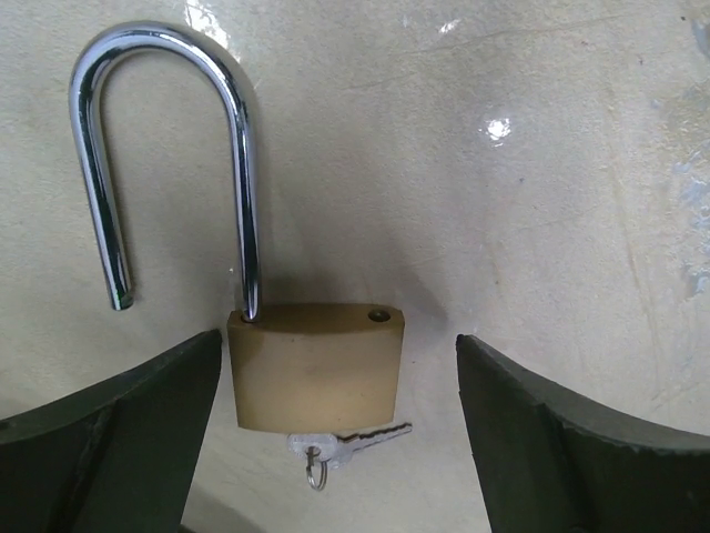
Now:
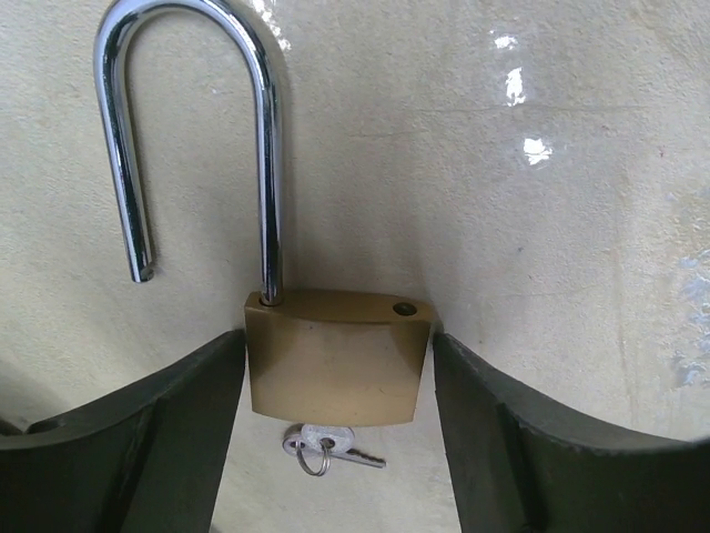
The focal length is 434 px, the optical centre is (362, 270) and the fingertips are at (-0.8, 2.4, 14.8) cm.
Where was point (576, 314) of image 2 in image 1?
[584, 238]
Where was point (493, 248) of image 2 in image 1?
[495, 183]
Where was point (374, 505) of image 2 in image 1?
[416, 475]
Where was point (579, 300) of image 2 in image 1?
[585, 223]
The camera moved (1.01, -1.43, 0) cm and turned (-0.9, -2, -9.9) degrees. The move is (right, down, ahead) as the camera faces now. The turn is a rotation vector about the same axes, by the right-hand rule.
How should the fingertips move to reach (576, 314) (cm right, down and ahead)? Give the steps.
Match in image 1: (584, 238)
Lens distortion: small
Corrected for the turn = (584, 238) rotated by (0.9, 2, 9.9) degrees = (606, 271)
Disparity in y = 271 - 314 = -43 px
Pixels from centre = 271 - 270 = 1 px
Depth = (focal length * move down - pixels from centre * move ahead) / disparity = (434 * (-1.43) - 1 * 0) / (-43) = (-620.62 - 0) / (-43) = -620.62 / (-43) = 14.4 cm
Right of the camera = (x - centre x) * depth / focal length = (576 - 362) * 14.4 / 434 = 7.1 cm
Down from the camera = (y - centre y) * depth / focal length = (314 - 270) * 14.4 / 434 = 1.5 cm
Offset = (right, down, depth) - fingertips = (7.1, 1.5, 14.4) - (-0.8, 2.4, 14.8) = (7.9, -0.9, -0.4) cm
Between the fingers? no
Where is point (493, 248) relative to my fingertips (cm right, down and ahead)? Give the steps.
Match in image 1: (495, 183)
Lens distortion: small
Corrected for the turn = (495, 183) rotated by (0.9, 2, 9.9) degrees = (526, 201)
Disparity in y = 201 - 248 = -47 px
Pixels from centre = 201 - 270 = -69 px
Depth = (focal length * move down - pixels from centre * move ahead) / disparity = (434 * (-1.43) - (-69) * 0) / (-47) = (-620.62 - 0) / (-47) = -620.62 / (-47) = 13.2 cm
Right of the camera = (x - centre x) * depth / focal length = (493 - 362) * 13.2 / 434 = 4.0 cm
Down from the camera = (y - centre y) * depth / focal length = (248 - 270) * 13.2 / 434 = -0.7 cm
Offset = (right, down, depth) - fingertips = (4.0, -0.7, 13.2) - (-0.8, 2.4, 14.8) = (4.8, -3.1, -1.6) cm
Between the fingers? no
